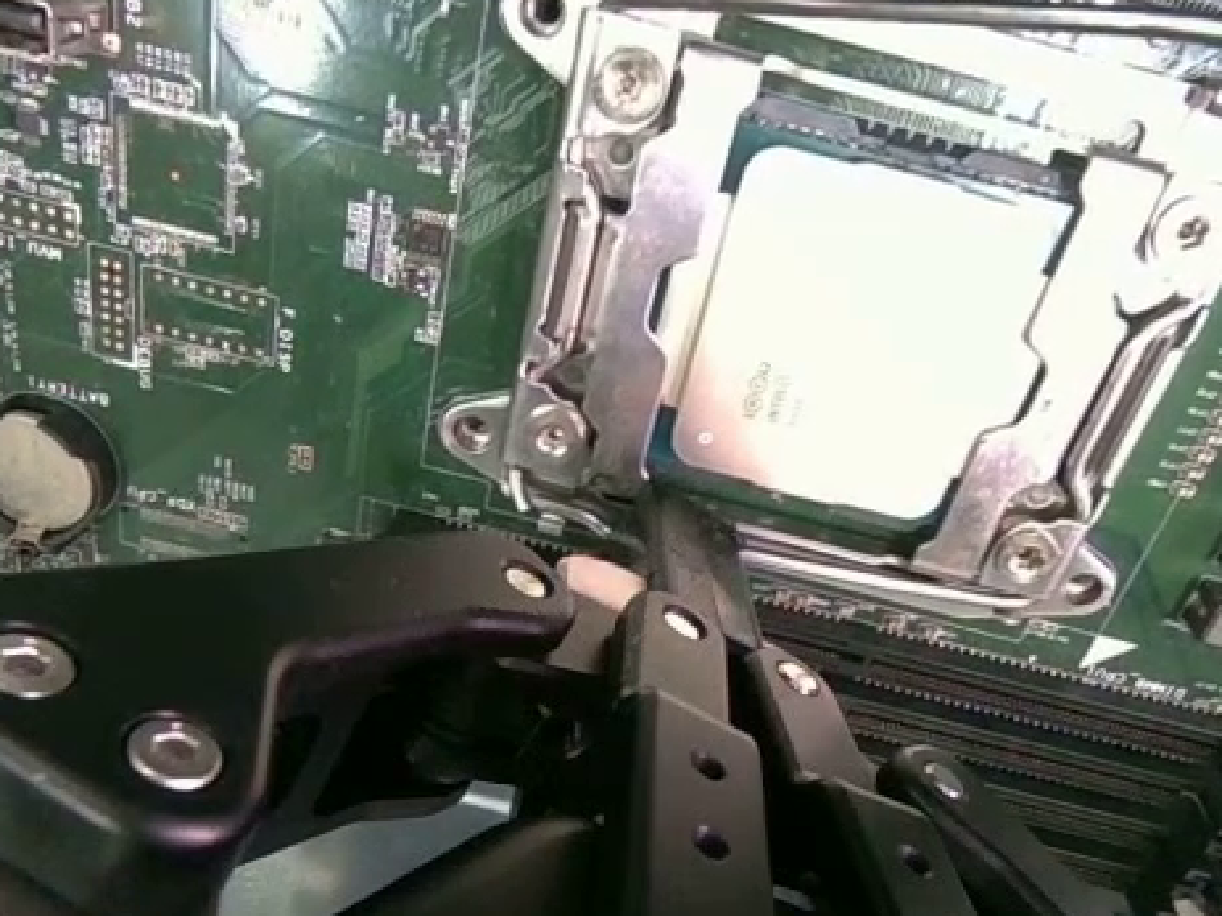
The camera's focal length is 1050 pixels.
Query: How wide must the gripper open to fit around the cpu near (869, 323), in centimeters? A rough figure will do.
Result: around 4 cm
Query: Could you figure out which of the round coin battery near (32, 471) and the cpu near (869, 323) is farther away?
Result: the round coin battery
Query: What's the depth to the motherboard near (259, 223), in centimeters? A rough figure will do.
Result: around 14 cm
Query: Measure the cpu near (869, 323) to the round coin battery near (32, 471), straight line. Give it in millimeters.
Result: around 128 mm
